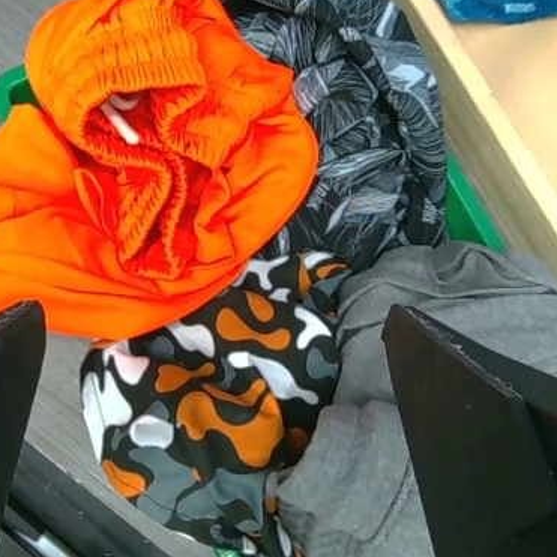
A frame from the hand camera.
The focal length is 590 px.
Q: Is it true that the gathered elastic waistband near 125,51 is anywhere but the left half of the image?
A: No
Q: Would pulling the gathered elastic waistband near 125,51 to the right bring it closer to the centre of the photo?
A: Yes
